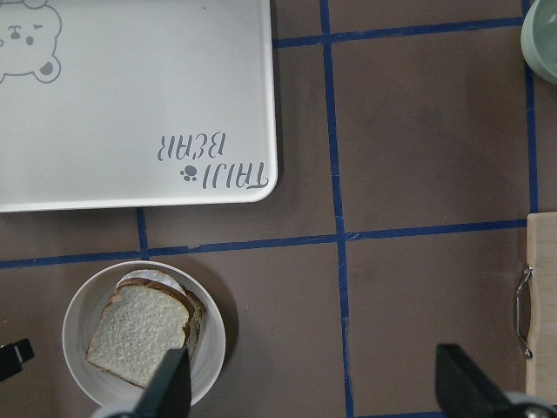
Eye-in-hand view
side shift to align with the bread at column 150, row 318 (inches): left 6.5
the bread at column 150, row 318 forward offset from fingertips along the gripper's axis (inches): 11.8
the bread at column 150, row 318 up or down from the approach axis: down
